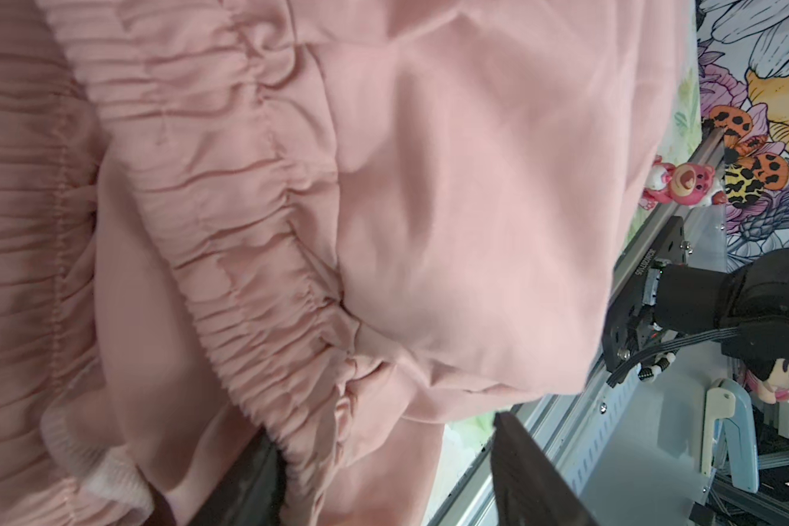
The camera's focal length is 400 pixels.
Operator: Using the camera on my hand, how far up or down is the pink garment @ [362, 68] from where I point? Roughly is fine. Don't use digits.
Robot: Three inches up.
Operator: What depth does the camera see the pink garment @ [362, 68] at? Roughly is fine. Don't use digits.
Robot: Three inches.
